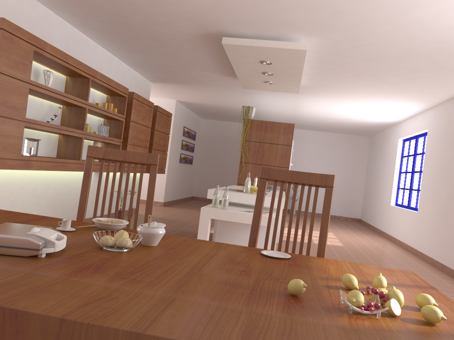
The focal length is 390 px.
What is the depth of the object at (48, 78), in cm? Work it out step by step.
Edges: (47, 69), (49, 86)
Actual span ≈ 17.1 cm
Span in pixels = sqrt((49 - 47)^2 + (86 - 69)^2) = 17 px
Distance = focal length * actual span / span in pixels = 390 * 17.1 / 17 = 392.3 cm
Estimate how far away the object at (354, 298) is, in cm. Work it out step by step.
Edges: (349, 292), (363, 304)
Actual span ≈ 4.2 cm
Span in pixels = sqrt((363 - 349)^2 + (304 - 292)^2) = 18 px
Distance = focal length * actual span / span in pixels = 390 * 4.2 / 18 = 91.0 cm
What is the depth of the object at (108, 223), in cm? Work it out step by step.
Edges: (92, 221), (128, 222)
Actual span ≈ 13.9 cm
Span in pixels = sqrt((128 - 92)^2 + (222 - 221)^2) = 36 px
Distance = focal length * actual span / span in pixels = 390 * 13.9 / 36 = 150.6 cm
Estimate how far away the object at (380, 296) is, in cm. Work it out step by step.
Edges: (370, 287), (388, 299)
Actual span ≈ 5.4 cm
Span in pixels = sqrt((388 - 370)^2 + (299 - 287)^2) = 22 px
Distance = focal length * actual span / span in pixels = 390 * 5.4 / 22 = 95.7 cm
